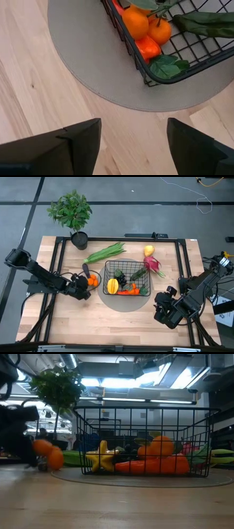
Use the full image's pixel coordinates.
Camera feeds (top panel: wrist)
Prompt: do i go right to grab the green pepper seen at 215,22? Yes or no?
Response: yes

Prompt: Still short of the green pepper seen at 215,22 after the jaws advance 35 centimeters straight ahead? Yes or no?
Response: no

